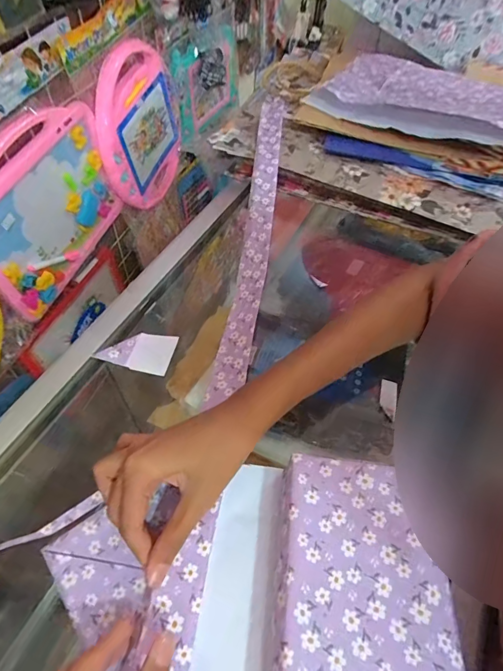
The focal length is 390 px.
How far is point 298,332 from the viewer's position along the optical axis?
57.8cm

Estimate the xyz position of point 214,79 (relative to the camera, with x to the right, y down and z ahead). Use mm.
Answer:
(-84, -585, 901)

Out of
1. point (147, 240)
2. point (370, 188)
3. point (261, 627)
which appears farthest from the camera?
point (147, 240)

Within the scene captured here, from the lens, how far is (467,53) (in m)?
0.637

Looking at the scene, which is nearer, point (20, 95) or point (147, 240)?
point (20, 95)

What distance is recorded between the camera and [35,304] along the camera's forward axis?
0.605 meters

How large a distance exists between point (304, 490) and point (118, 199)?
25.51 inches

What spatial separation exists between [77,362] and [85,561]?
0.323m

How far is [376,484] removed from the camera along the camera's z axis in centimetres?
26.7

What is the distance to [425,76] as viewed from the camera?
0.579m

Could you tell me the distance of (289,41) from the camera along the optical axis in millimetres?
1917

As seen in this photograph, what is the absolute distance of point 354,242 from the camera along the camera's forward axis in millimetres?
553

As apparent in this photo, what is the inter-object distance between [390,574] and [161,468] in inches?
6.01

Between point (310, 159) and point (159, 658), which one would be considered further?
point (310, 159)

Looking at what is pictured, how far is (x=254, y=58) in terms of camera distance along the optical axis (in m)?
1.665

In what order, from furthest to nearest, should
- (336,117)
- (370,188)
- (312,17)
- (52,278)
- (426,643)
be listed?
(312,17) → (52,278) → (336,117) → (370,188) → (426,643)

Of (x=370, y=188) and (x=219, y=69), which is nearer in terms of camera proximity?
(x=370, y=188)

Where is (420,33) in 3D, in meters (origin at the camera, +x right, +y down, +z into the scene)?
(0.265, -0.473, 0.617)

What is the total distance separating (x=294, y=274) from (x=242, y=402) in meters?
0.379

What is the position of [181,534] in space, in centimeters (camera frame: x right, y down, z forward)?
(-4.5, 12.8, 25.4)

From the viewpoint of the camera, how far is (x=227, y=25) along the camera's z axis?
0.893m

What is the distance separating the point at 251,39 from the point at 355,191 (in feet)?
4.822

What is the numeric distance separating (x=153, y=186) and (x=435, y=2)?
0.572m
